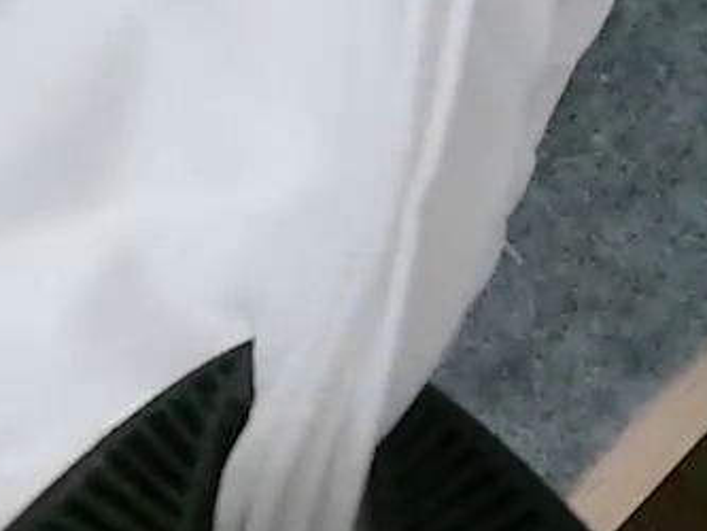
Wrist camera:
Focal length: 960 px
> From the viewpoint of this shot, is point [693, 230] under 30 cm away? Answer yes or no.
yes
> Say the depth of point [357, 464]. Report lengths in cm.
about 11.3 cm
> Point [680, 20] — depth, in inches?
about 5.9 in
